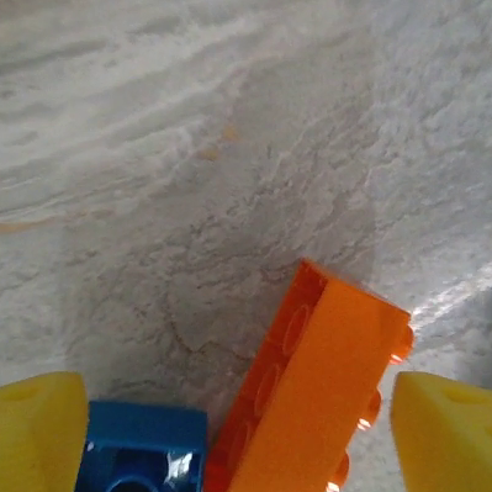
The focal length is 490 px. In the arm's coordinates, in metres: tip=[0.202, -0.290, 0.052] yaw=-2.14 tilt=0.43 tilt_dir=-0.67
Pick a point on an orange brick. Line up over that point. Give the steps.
Orange brick: pixel (318, 402)
Where the gripper would land: (232, 345)
Offset right in the image ≈ 0.017 m
Offset up in the image ≈ -0.003 m
Image right, in the arm's axes = (cos(yaw), sin(yaw)) = (cos(-2.14), sin(-2.14)) = (-0.539, -0.842)
Image up, in the arm's axes = (-sin(yaw), cos(yaw)) = (0.842, -0.539)
Move = offset right * image right + offset up * image up = 0.017 * (-0.539, -0.842) + (-0.003) * (0.842, -0.539) = (-0.012, -0.013) m
Target = tip + move = (0.202, -0.290) + (-0.012, -0.013) = (0.190, -0.303) m
Length of the move = sqrt((-0.012)^2 + (-0.013)^2) = 0.018 m
Lined up before the move (within 0.02 m)? 0.018 < 0.02, so yes
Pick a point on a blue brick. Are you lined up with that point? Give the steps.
Blue brick: pixel (138, 464)
Where the gripper would land: (232, 345)
Offset right in the image ≈ -0.022 m
Offset up in the image ≈ -0.023 m
Image right, in the arm's axes = (cos(yaw), sin(yaw)) = (cos(-2.14), sin(-2.14)) = (-0.539, -0.842)
Image up, in the arm's axes = (-sin(yaw), cos(yaw)) = (0.842, -0.539)
Move = offset right * image right + offset up * image up = -0.022 * (-0.539, -0.842) + (-0.023) * (0.842, -0.539) = (-0.008, 0.031) m
Target = tip + move = (0.202, -0.290) + (-0.008, 0.031) = (0.194, -0.259) m
Length of the move = sqrt((-0.008)^2 + 0.031^2) = 0.032 m
Lined up (within 0.02 m)? 0.032 >= 0.02, so no
